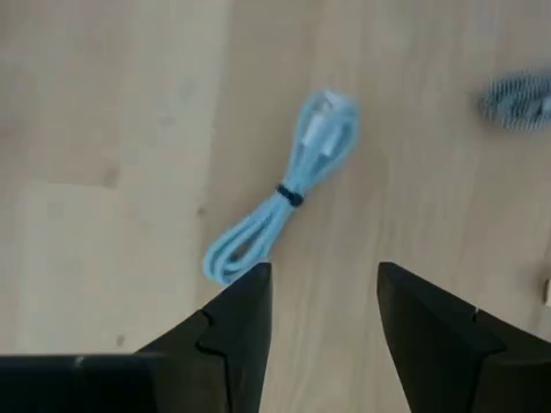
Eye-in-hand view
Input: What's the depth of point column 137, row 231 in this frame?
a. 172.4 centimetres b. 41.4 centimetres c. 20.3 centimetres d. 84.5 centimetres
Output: c. 20.3 centimetres
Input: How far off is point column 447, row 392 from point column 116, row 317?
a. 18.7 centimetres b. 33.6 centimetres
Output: a. 18.7 centimetres
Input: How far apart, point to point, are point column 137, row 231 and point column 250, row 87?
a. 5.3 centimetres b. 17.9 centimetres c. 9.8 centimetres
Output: c. 9.8 centimetres
